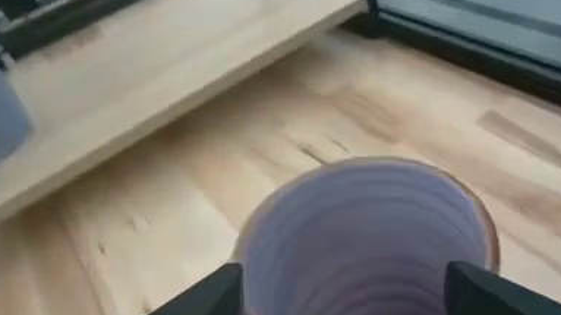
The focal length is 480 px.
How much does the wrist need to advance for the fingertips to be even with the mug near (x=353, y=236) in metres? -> 0.085 metres
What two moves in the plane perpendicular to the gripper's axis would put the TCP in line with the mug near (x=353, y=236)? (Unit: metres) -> 0.012 metres right, then 0.030 metres down
